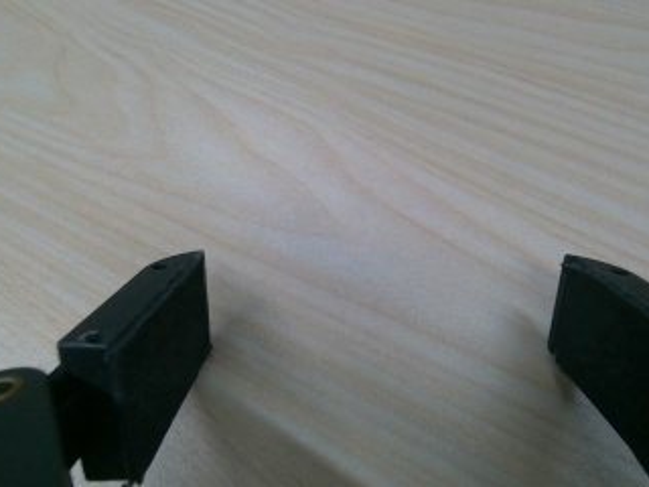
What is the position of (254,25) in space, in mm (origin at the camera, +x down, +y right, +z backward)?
(-79, -25, -159)

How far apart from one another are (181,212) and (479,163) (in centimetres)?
8.5

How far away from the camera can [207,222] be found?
0.389ft

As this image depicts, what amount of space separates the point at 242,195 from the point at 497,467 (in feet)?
0.29

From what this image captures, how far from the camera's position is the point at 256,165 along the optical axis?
0.13m

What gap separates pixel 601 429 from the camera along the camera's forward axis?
0.298 ft

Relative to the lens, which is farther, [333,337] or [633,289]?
[333,337]

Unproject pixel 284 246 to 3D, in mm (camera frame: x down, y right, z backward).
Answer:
(1, -10, -114)

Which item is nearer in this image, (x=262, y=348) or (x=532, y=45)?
(x=262, y=348)

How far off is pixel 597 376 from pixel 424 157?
0.243 feet

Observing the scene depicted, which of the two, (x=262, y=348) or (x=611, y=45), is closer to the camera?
(x=262, y=348)

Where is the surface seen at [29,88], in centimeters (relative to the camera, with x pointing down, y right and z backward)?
(-5.1, -9.6, -14.5)

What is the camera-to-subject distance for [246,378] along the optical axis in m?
0.10

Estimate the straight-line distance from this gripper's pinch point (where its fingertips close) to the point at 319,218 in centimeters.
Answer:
2.0

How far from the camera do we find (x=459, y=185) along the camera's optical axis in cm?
12.3

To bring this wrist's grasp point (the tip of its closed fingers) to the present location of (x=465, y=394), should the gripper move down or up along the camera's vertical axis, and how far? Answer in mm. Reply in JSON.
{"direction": "down", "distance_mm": 26}

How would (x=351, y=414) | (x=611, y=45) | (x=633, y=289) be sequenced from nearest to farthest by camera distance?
(x=633, y=289) → (x=351, y=414) → (x=611, y=45)

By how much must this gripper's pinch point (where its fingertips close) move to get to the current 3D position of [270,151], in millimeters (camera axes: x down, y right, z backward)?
(-34, -28, -18)

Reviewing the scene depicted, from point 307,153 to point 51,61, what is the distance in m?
0.10

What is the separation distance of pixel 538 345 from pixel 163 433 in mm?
81

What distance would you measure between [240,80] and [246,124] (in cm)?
2.0

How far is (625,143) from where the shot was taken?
0.424ft

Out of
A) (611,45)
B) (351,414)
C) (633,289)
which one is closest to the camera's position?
(633,289)

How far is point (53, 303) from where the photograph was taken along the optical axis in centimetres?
10.8

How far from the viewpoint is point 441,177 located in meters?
0.12

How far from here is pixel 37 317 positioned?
10.6cm

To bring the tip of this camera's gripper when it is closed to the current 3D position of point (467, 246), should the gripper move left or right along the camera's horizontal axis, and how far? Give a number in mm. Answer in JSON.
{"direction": "right", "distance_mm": 25}
